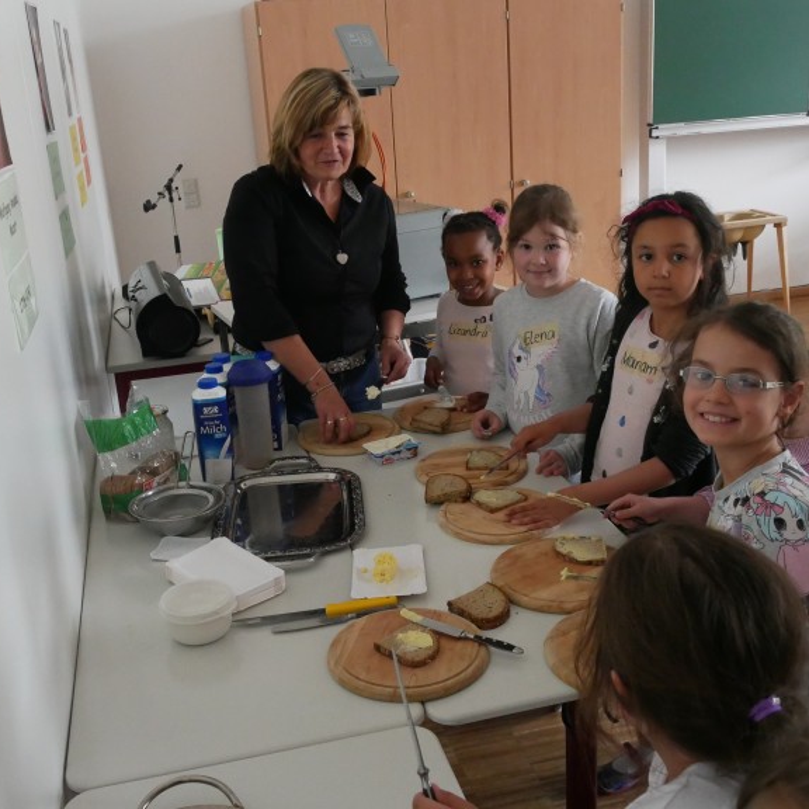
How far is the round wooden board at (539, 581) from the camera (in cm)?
135.4
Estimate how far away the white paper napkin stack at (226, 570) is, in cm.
141.8
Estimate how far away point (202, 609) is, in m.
1.283
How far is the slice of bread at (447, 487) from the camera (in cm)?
165.6
